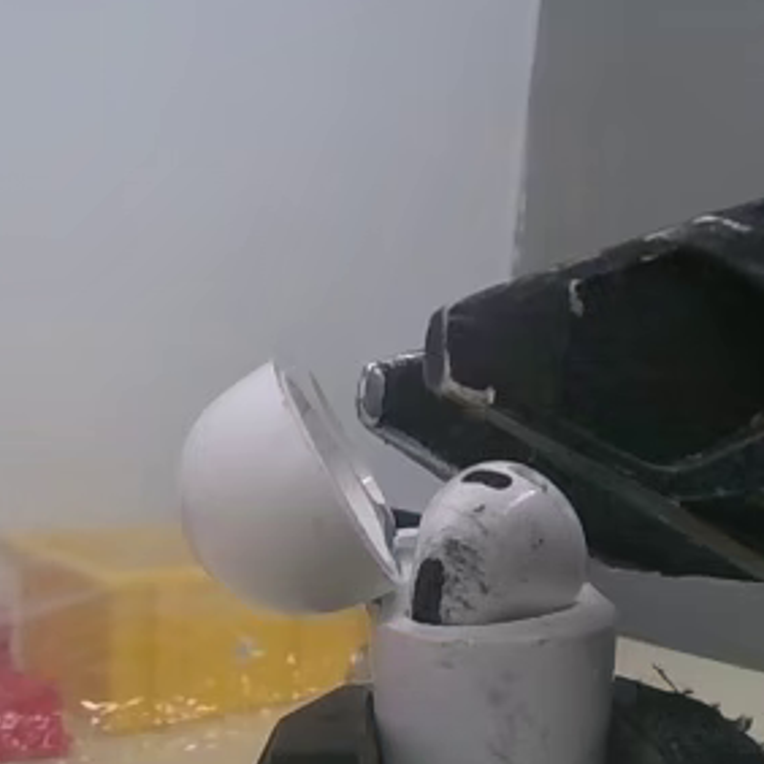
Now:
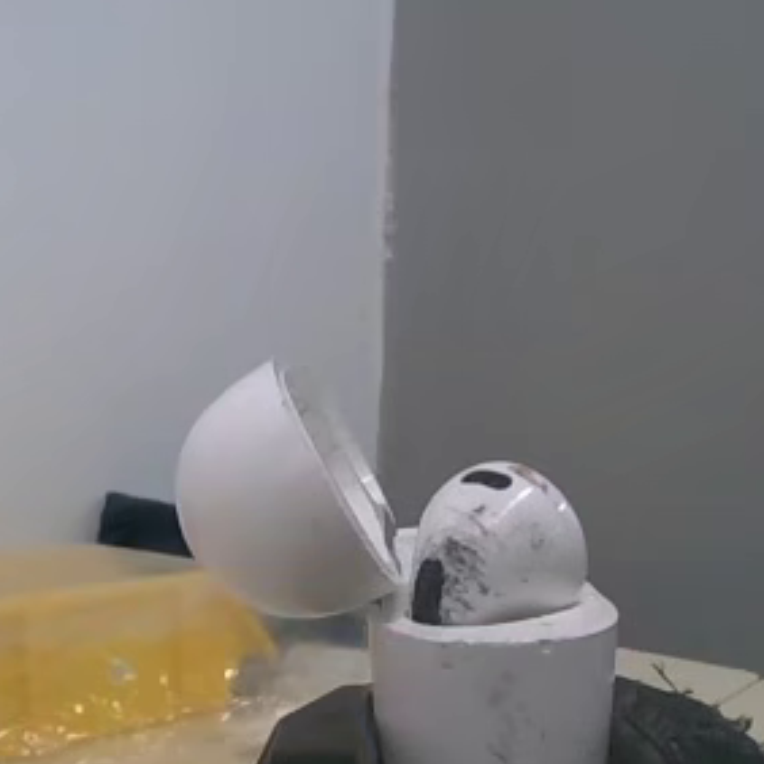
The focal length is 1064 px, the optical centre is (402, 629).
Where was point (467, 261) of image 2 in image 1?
hidden
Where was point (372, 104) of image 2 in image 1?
[513, 103]
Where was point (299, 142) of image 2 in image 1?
[439, 139]
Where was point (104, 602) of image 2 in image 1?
hidden
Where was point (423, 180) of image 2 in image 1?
[561, 180]
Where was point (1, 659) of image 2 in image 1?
[136, 629]
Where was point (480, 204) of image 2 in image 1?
[618, 206]
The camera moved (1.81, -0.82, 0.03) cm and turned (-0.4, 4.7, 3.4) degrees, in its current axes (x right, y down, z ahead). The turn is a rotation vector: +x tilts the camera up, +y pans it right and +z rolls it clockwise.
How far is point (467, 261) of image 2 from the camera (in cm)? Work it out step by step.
Match in image 1: hidden, so can't triangulate
Estimated depth ≈ 82.9 cm
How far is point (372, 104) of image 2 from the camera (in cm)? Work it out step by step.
Match in image 1: (513, 103)
Lens distortion: small
Without the rotation = (513, 103) rotated by (0.4, -4.7, -3.4) degrees = (394, 93)
Shift in x = 394 − 372 = 22 px
Pixels from centre = 394 − 402 = -8 px
Depth = (focal length × move right − pixels from centre × move ahead) ÷ shift = (1064 × 1.81 − (-8) × 0.03) ÷ 22 = (1925.84 − (-0.24)) ÷ 22 = 1926.08 ÷ 22 = 87.5 cm
